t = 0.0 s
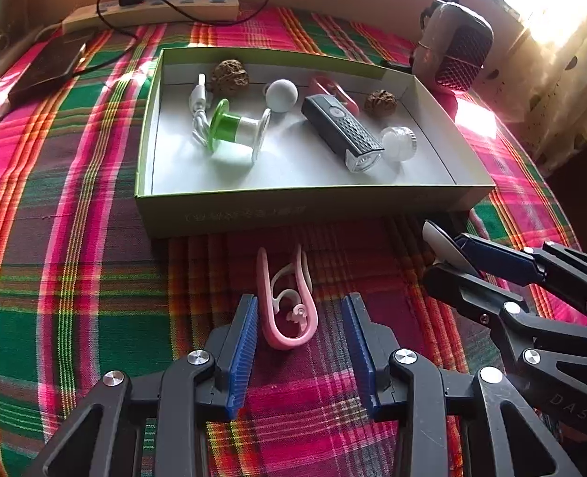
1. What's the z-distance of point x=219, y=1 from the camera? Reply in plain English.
Somewhere near 28.5 cm.
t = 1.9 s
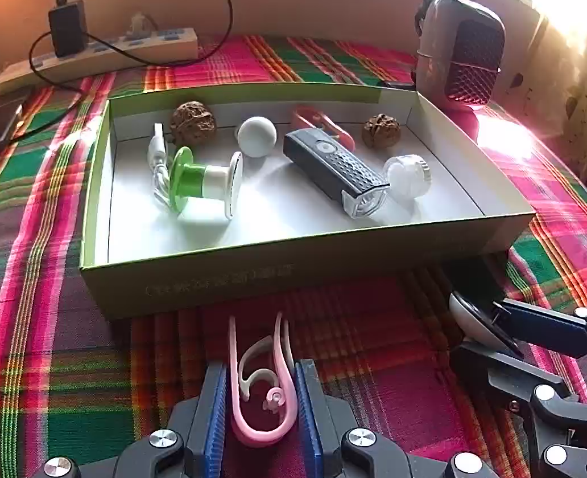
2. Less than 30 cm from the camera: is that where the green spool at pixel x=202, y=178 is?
Yes
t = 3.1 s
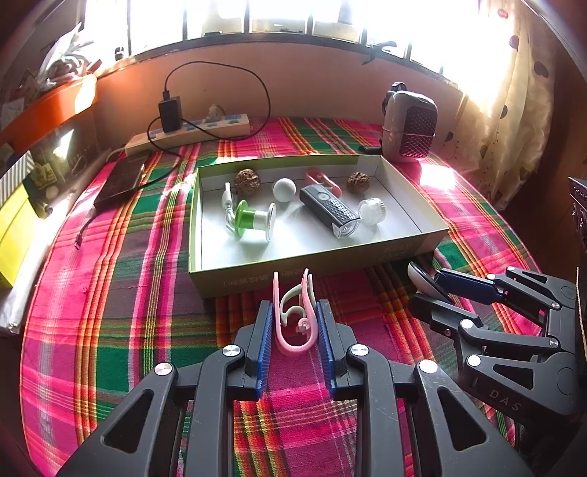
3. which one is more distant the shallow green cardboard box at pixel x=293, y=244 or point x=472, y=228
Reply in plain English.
I'd go with point x=472, y=228.
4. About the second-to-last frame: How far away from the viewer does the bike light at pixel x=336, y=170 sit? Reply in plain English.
Somewhere near 18.6 cm.
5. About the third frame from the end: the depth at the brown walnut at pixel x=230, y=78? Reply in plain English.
I'd estimate 18.4 cm.
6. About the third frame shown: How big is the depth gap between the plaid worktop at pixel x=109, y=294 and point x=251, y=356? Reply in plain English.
That's about 8.1 cm.
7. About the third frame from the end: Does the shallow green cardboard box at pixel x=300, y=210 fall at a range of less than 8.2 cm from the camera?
No
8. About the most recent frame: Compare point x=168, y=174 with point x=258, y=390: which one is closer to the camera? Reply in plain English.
Point x=258, y=390 is nearer.
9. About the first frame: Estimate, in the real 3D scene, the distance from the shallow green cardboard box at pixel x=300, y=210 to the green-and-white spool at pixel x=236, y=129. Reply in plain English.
roughly 6.2 cm
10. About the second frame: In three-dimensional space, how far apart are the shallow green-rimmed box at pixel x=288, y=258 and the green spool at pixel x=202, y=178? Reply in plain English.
Roughly 6.2 cm.
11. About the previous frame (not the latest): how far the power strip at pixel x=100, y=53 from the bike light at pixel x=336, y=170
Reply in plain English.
32.0 cm
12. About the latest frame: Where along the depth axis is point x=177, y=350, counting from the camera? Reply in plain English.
Roughly 13.6 cm.
